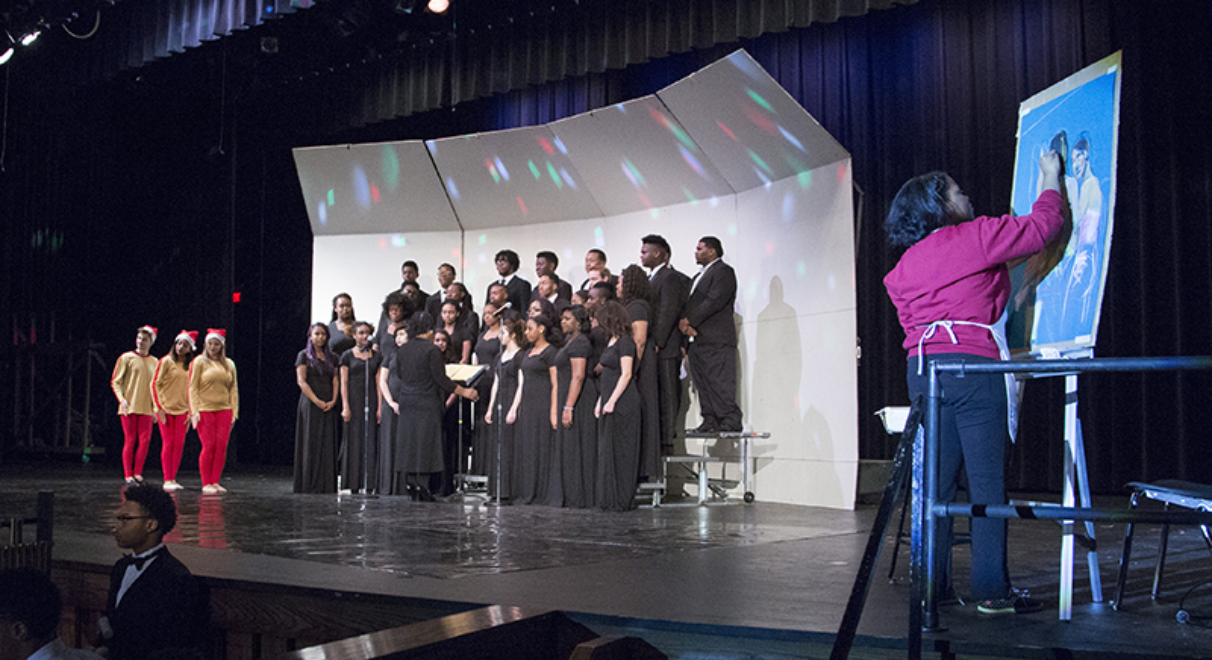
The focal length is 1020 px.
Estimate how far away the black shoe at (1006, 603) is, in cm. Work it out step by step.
Opposite edges: (976, 603), (1044, 602)
Real size across the line of sight ≈ 19.3 cm
Size in the image = √((1044 - 976)² + (603 - 602)²) = 68 px
Distance = focal length × real size / size in the image = 1020 × 19.3 / 68 = 289.5 cm
